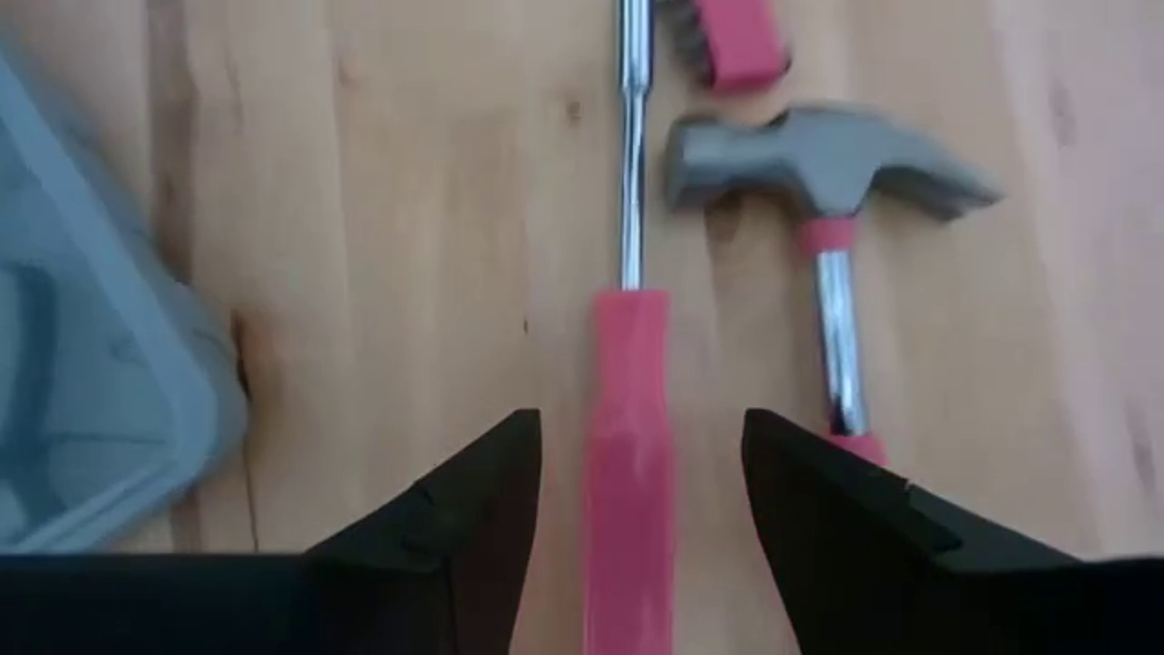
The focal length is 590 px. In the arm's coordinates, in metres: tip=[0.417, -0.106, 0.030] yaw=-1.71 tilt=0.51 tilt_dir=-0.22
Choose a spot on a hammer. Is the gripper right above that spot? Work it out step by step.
Hammer: pixel (828, 182)
Going straight down, the gripper lands at: (629, 428)
Offset right in the picture ≈ 0.046 m
Offset up in the picture ≈ 0.056 m
Picture right, in the arm's axes = (cos(yaw), sin(yaw)) = (cos(-1.71), sin(-1.71)) = (-0.139, -0.990)
Picture up, in the arm's axes = (-sin(yaw), cos(yaw)) = (0.990, -0.139)
Move = offset right * picture right + offset up * picture up = 0.046 * (-0.139, -0.990) + 0.056 * (0.990, -0.139) = (0.049, -0.053) m
Target = tip + move = (0.417, -0.106) + (0.049, -0.053) = (0.466, -0.159) m
Length of the move = sqrt(0.049^2 + (-0.053)^2) = 0.072 m
Lined up (within 0.02 m)? 0.072 >= 0.02, so no
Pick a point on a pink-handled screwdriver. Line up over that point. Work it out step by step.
Pink-handled screwdriver: pixel (630, 453)
Going straight down, the gripper lands at: (629, 428)
Offset right in the picture ≈ 0.000 m
Offset up in the picture ≈ -0.006 m
Picture right, in the arm's axes = (cos(yaw), sin(yaw)) = (cos(-1.71), sin(-1.71)) = (-0.139, -0.990)
Picture up, in the arm's axes = (-sin(yaw), cos(yaw)) = (0.990, -0.139)
Move = offset right * picture right + offset up * picture up = 0.000 * (-0.139, -0.990) + (-0.006) * (0.990, -0.139) = (-0.006, 0.001) m
Target = tip + move = (0.417, -0.106) + (-0.006, 0.001) = (0.411, -0.105) m
Length of the move = sqrt((-0.006)^2 + 0.001^2) = 0.006 m
Lined up before moving (within 0.02 m)? 0.006 < 0.02, so yes
